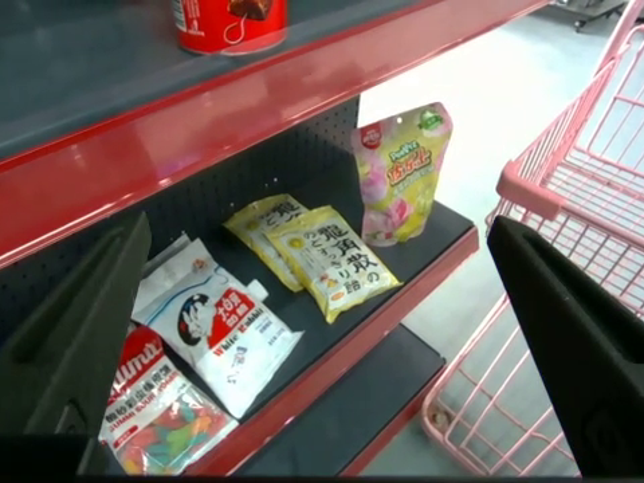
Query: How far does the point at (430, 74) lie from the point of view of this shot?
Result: 92.1 in.
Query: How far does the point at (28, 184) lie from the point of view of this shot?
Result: 7.2 in.
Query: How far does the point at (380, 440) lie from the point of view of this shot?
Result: 35.4 in.
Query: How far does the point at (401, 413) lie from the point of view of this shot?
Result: 36.3 in.
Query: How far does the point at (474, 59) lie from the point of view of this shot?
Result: 97.4 in.
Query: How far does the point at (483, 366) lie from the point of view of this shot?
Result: 43.5 in.
